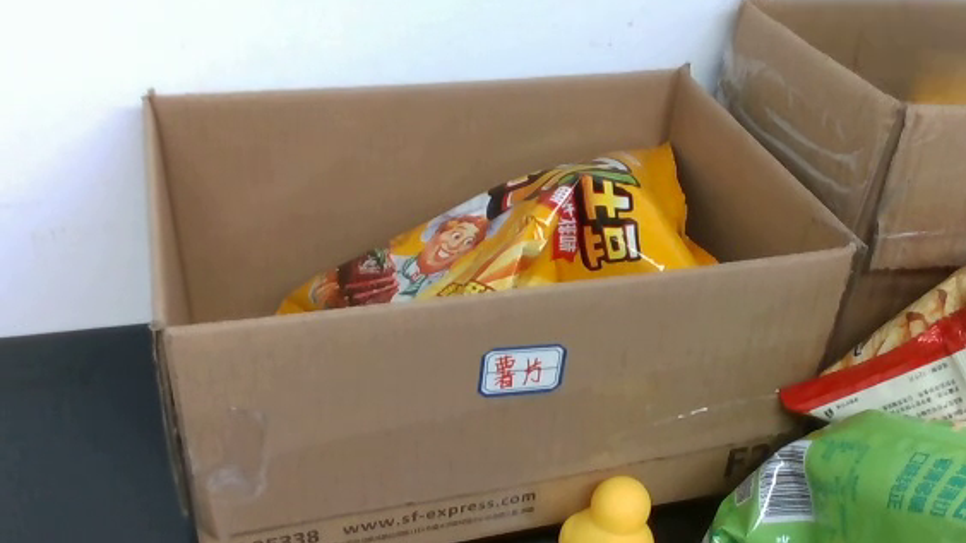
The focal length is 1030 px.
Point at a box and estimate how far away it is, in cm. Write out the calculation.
Pixel: (336, 435)
Edges: (157, 342), (836, 311)
Apparent size = √((836 - 157)² + (342 - 311)²) = 680 px
Physical size ≈ 30.8 cm
Distance = focal length × physical size / apparent size = 1030 × 30.8 / 680 = 46.7 cm
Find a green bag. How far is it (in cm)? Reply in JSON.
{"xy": [877, 483], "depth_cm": 44.9}
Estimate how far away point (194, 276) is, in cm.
61.9
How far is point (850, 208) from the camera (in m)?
0.525
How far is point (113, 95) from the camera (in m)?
0.560
